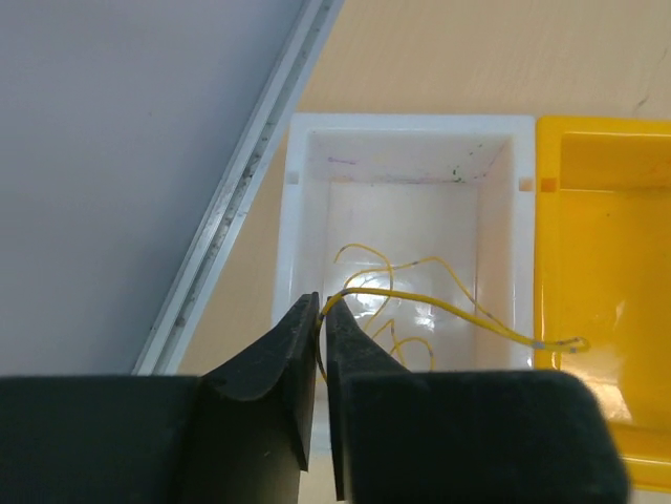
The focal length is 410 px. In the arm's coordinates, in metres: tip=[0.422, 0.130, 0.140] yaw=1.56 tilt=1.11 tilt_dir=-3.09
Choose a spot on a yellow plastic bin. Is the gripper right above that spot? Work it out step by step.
Yellow plastic bin: pixel (602, 286)
Going straight down, the gripper lands at: (353, 322)
Error right in the image ≈ 0.153 m
Error up in the image ≈ 0.019 m
Image right, in the arm's axes = (cos(yaw), sin(yaw)) = (cos(1.56), sin(1.56)) = (0.011, 1.000)
Image up, in the arm's axes = (-sin(yaw), cos(yaw)) = (-1.000, 0.011)
Move = error right × image right + error up × image up = 0.153 × (0.011, 1.000) + 0.019 × (-1.000, 0.011) = (-0.017, 0.153) m
Target = tip + move = (0.422, 0.130) + (-0.017, 0.153) = (0.405, 0.283) m
Length of the move = √((-0.017)² + 0.153²) = 0.154 m
Lined up (within 0.02 m)? 0.154 ≥ 0.02, so no
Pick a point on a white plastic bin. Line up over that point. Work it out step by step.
White plastic bin: pixel (415, 188)
Going straight down, the gripper lands at: (353, 322)
Error right in the image ≈ 0.043 m
Error up in the image ≈ 0.086 m
Image right, in the arm's axes = (cos(yaw), sin(yaw)) = (cos(1.56), sin(1.56)) = (0.011, 1.000)
Image up, in the arm's axes = (-sin(yaw), cos(yaw)) = (-1.000, 0.011)
Move = error right × image right + error up × image up = 0.043 × (0.011, 1.000) + 0.086 × (-1.000, 0.011) = (-0.086, 0.044) m
Target = tip + move = (0.422, 0.130) + (-0.086, 0.044) = (0.336, 0.174) m
Length of the move = √((-0.086)² + 0.044²) = 0.097 m
Lined up before moving (within 0.02 m)? 0.097 ≥ 0.02, so no
